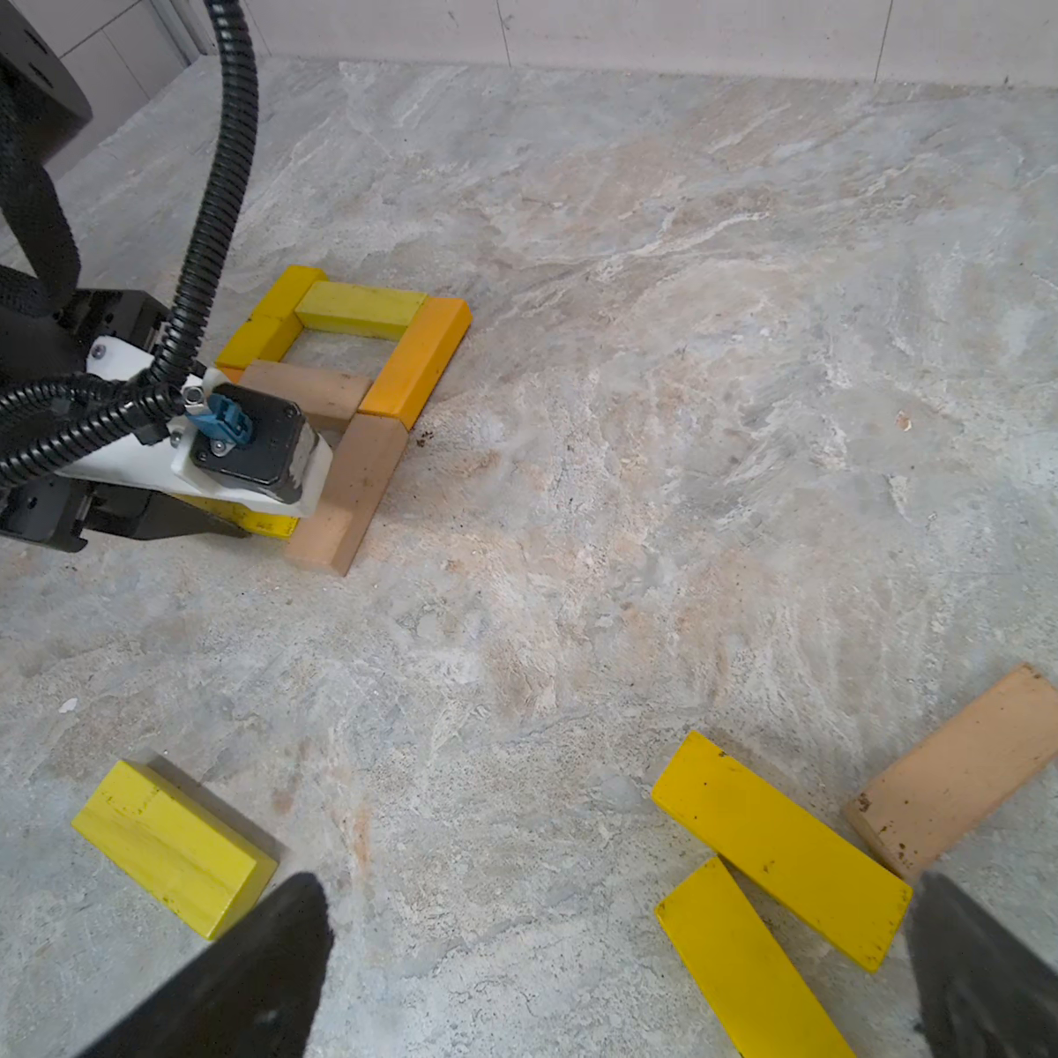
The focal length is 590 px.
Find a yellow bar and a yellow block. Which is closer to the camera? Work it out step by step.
Yellow bar: at (777, 1023), depth ≈ 19.3 cm
Yellow block: at (735, 813), depth ≈ 22.2 cm
Depths: 19.3 < 22.2
Answer: yellow bar
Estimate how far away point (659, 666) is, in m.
0.264
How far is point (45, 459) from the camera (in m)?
0.188
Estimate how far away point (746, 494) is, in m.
0.297
